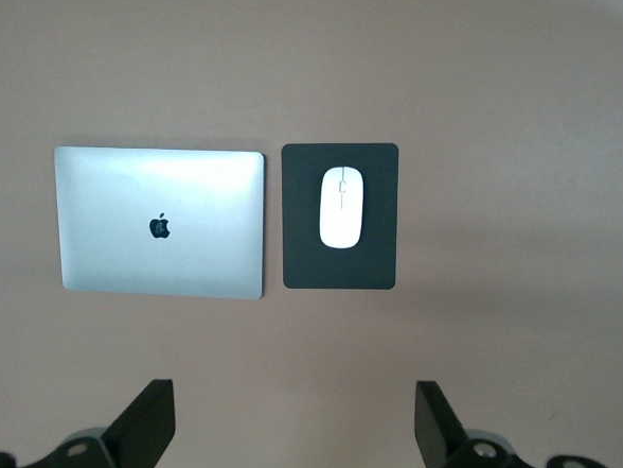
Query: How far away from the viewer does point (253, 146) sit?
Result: 23.1 inches.
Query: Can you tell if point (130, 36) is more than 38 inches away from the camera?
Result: Nope.
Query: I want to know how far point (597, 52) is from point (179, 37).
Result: 22.3 inches.
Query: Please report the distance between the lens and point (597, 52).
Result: 21.5 inches.
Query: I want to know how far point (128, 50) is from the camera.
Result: 22.9 inches.
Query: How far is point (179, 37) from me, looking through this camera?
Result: 22.7 inches.
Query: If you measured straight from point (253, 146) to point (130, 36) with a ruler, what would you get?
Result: 8.9 inches.
